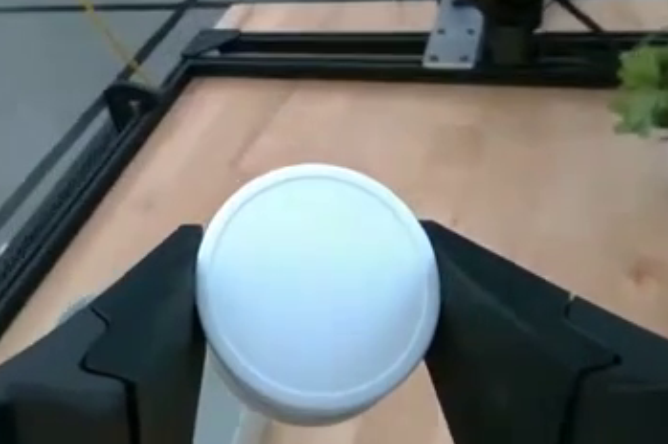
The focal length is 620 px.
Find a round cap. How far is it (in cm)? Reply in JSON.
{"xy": [318, 272], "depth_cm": 9.2}
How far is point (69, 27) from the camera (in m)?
3.13
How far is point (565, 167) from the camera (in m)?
0.52
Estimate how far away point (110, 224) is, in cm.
59.4
